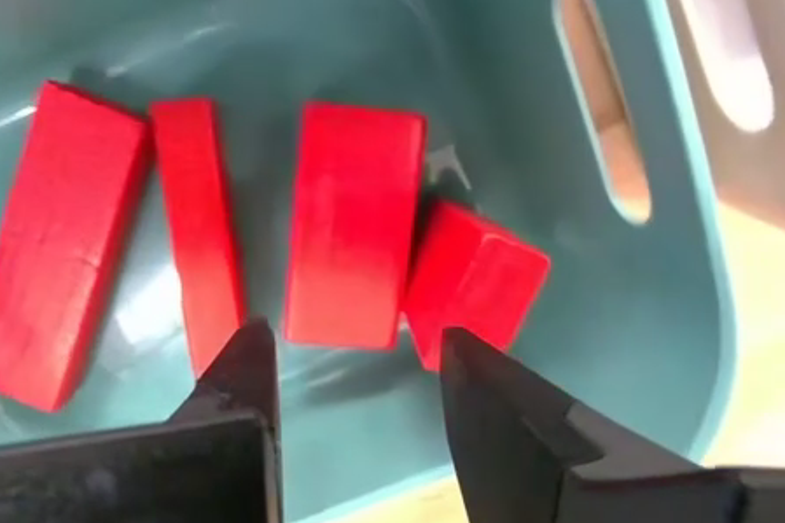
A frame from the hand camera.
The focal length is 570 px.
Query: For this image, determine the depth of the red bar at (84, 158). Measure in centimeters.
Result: I'd estimate 14.7 cm.
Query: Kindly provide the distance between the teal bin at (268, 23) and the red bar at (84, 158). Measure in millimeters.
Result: Approximately 60 mm.
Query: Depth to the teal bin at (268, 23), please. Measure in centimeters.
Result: 15.4 cm or so.
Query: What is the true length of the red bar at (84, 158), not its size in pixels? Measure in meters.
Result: 0.087 m or so.
